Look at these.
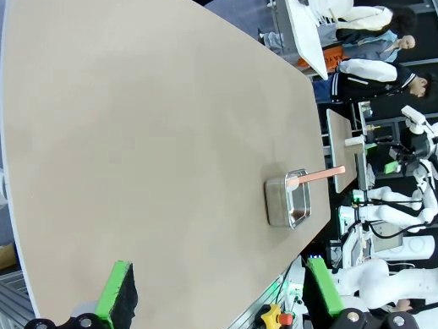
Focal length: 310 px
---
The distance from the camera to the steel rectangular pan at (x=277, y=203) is 65.3 cm.
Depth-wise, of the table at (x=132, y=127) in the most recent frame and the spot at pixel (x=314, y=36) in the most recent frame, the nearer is the table at (x=132, y=127) in the most recent frame.
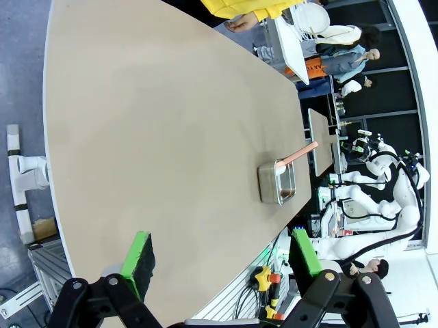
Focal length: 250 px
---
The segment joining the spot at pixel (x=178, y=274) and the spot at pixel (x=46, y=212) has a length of 83.8 cm.
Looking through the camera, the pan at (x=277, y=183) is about 64.6 cm away.
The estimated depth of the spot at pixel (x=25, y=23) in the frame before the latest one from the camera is 24.9 cm.
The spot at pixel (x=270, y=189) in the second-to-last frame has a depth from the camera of 66.6 cm.
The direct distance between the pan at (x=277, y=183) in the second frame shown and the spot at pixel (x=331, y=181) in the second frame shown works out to 217.8 cm.
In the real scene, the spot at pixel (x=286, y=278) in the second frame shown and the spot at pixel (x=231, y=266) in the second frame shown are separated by 86.7 cm, point to point.
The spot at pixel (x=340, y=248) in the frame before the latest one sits 206.4 cm from the camera.
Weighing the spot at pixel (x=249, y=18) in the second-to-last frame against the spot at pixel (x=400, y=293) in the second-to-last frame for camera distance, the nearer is the spot at pixel (x=400, y=293) in the second-to-last frame.
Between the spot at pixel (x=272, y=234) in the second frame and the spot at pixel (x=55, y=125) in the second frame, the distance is 65.8 cm.
